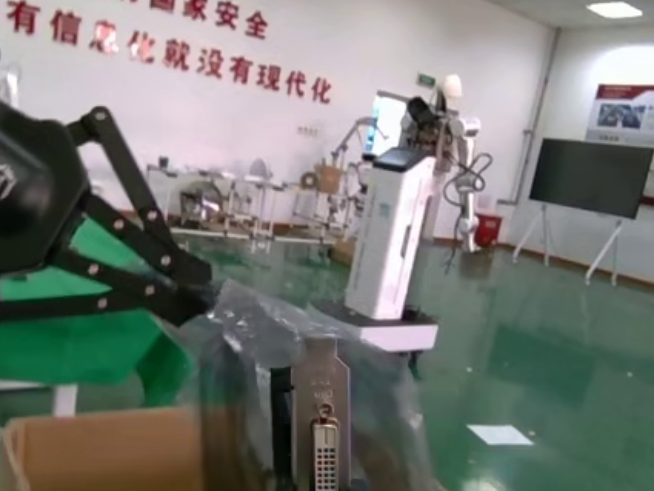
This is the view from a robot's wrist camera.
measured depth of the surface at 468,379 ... 3.37 metres.
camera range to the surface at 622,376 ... 3.92 metres.
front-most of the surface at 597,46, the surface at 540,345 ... The surface at 540,345.
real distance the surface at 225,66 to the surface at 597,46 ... 4.30 metres.
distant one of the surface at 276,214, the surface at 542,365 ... The surface at 276,214.
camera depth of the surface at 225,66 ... 5.98 metres.
